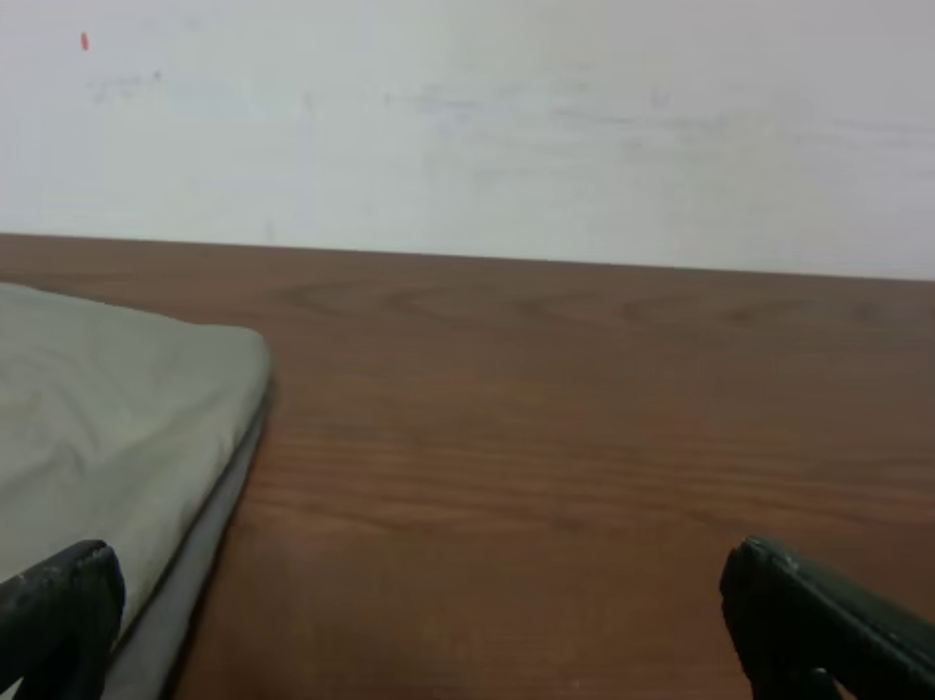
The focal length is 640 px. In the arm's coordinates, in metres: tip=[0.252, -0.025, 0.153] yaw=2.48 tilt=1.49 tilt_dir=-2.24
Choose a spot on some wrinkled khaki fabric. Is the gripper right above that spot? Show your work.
Wrinkled khaki fabric: pixel (18, 420)
Spot straight below the gripper: below the image
Gap right in the image ≈ -0.174 m
Gap up in the image ≈ 0.171 m
Image right, in the arm's axes = (cos(yaw), sin(yaw)) = (cos(2.48), sin(2.48)) = (-0.789, 0.614)
Image up, in the arm's axes = (-sin(yaw), cos(yaw)) = (-0.614, -0.789)
Move = gap right · image right + gap up · image up = -0.174 · (-0.789, 0.614) + 0.171 · (-0.614, -0.789) = (0.032, -0.242) m
New position = tip + move = (0.252, -0.025) + (0.032, -0.242) = (0.284, -0.267) m
Distance to move = √(0.032² + (-0.242)²) = 0.244 m
Lined up (within 0.02 m)? 0.244 ≥ 0.02, so no
